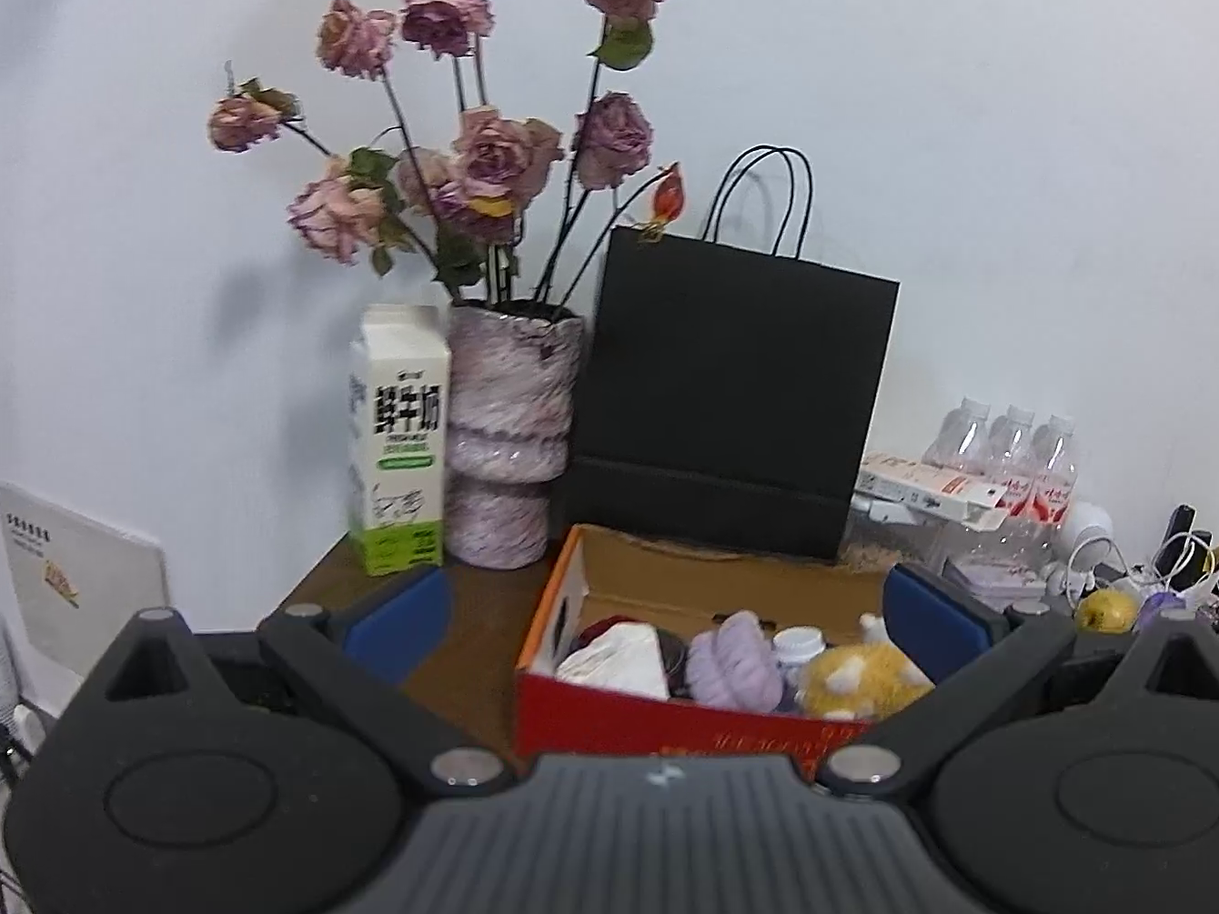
* **point-to-point distance the black paper bag at x=729, y=384–the milk carton at x=400, y=356:** 28 cm
* **width (the black paper bag at x=729, y=384):** 25 cm
* **viewer distance to the milk carton at x=400, y=356:** 53 cm
